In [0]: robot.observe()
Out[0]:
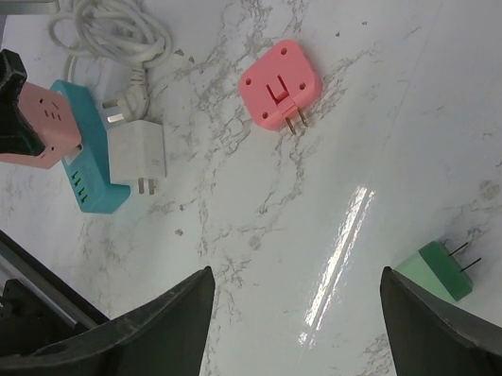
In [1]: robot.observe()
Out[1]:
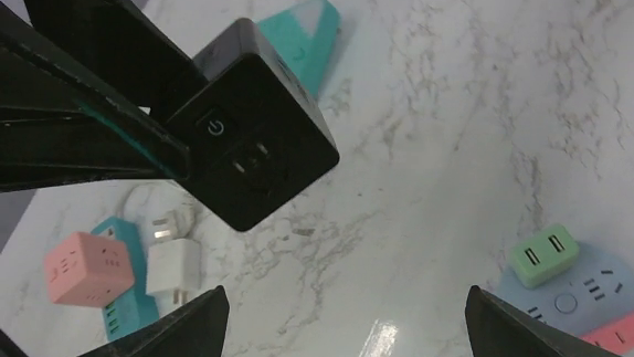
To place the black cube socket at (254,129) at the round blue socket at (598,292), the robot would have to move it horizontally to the right in the image.
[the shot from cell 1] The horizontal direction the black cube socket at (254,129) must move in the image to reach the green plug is right.
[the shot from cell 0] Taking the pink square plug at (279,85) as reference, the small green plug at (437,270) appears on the right side in the photo.
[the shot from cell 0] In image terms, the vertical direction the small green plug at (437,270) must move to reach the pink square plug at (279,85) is up.
